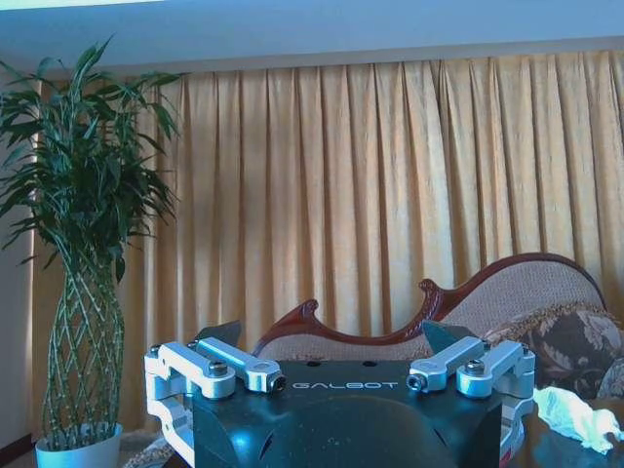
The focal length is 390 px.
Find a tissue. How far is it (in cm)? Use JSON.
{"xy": [564, 411], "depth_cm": 50.3}
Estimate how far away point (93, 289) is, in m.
1.726
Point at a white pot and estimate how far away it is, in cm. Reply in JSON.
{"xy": [102, 453], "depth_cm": 163.4}
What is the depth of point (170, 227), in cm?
244.4
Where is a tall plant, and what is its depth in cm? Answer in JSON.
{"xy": [90, 192], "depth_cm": 168.1}
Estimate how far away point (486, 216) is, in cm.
238.9
